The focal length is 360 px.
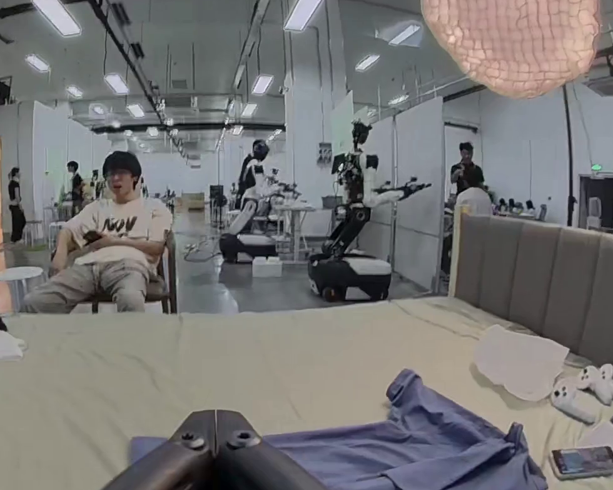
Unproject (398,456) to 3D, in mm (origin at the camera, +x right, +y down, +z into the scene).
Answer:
(171, 340, 515)

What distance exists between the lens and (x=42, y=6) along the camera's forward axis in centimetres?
283.0

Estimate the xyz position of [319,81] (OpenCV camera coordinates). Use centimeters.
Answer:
(37.2, -303.7, 627.2)

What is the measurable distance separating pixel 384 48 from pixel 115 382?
29.060ft

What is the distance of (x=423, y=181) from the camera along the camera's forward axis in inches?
129.35

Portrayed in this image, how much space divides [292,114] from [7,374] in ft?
20.820

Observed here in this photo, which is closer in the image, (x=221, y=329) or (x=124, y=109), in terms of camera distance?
(x=221, y=329)

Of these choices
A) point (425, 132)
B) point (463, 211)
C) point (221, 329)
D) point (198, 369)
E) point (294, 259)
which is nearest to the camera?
point (198, 369)

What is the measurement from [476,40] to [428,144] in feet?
6.034

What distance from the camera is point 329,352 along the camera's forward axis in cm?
91.2

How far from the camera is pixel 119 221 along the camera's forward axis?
64.75 inches

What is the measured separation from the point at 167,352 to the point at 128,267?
68.7cm

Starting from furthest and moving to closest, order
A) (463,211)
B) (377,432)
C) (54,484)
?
(463,211) → (377,432) → (54,484)

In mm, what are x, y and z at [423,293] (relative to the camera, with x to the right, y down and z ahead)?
(1098, 431, 3224)

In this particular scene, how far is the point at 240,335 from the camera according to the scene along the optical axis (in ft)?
3.235

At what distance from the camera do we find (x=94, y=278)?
1325 mm

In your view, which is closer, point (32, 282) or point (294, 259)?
point (32, 282)

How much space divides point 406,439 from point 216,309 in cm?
239.0

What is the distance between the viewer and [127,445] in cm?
46.2

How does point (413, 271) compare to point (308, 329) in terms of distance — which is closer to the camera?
point (308, 329)

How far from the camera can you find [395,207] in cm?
394.0

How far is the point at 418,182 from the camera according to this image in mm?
3025

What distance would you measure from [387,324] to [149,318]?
30.92 inches
